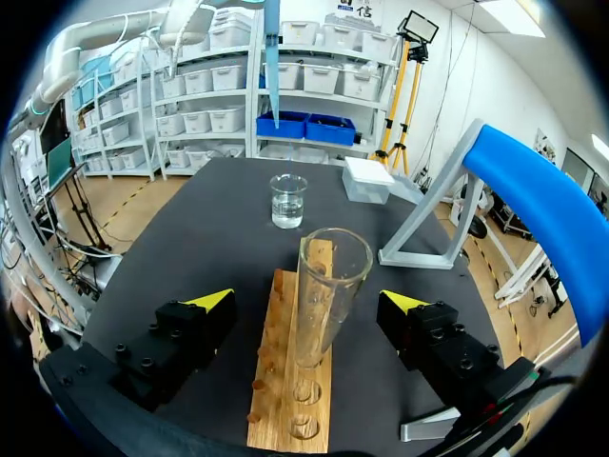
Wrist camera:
The image puts the wooden rack located at (275, 371) at a depth of 166 mm.
Relative to the camera, point (416, 274) sits at a depth of 308 mm.
The distance between the camera and point (420, 273) comes out to 310 mm.
From point (265, 237) to the wooden rack located at (275, 371) it is 228 mm.
The depth of point (265, 237) is 349 mm.
Of point (356, 326) and point (294, 137), the more distant from the viewpoint is point (294, 137).
